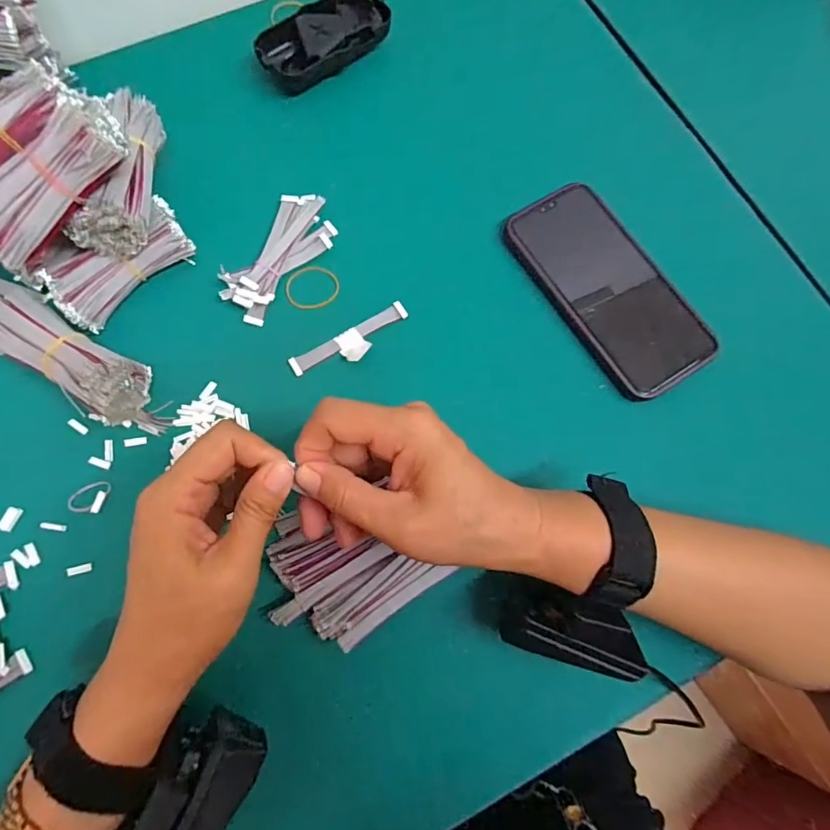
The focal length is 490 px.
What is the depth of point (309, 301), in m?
0.35
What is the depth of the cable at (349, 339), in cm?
33.8
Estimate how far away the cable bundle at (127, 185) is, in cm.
31.6
